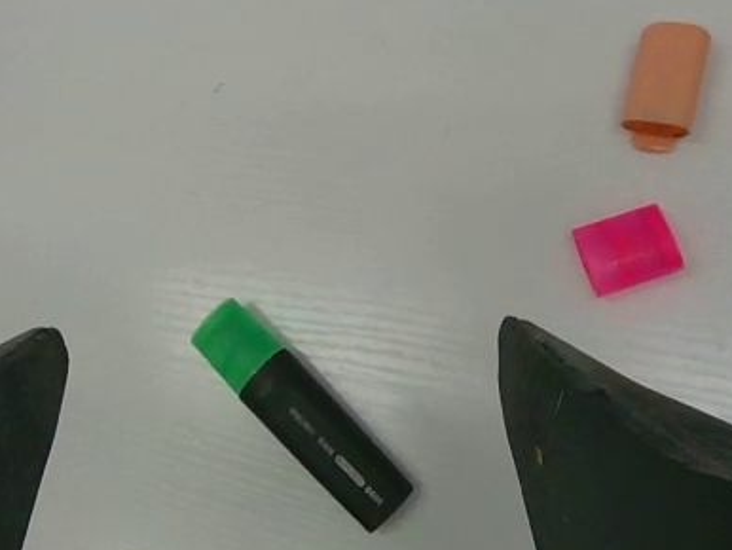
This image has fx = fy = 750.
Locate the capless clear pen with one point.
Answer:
Can't see any capless clear pen
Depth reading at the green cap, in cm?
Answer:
29.6 centimeters
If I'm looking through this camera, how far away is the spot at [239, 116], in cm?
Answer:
33.2 centimeters
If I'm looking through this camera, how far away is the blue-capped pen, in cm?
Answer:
Not found
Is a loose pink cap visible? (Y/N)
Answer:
Y
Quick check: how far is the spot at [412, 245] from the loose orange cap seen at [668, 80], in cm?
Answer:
10.9 centimeters
